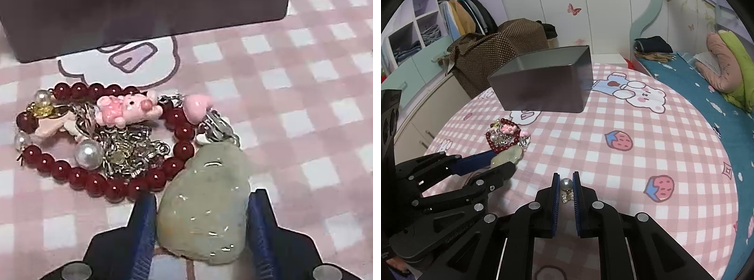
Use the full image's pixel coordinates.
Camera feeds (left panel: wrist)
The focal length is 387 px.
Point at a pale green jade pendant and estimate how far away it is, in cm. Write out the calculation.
Position in the image: (204, 215)
Edges: (169, 182), (251, 190)
Apparent size = √((251 − 169)² + (190 − 182)²) = 82 px
Real size ≈ 2.7 cm
Distance from the camera = focal length × real size ÷ apparent size = 387 × 2.7 ÷ 82 = 12.7 cm
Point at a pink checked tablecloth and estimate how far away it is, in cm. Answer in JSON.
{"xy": [359, 93], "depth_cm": 16.6}
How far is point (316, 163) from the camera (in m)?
0.144
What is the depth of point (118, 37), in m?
0.182
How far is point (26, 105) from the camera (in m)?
0.162
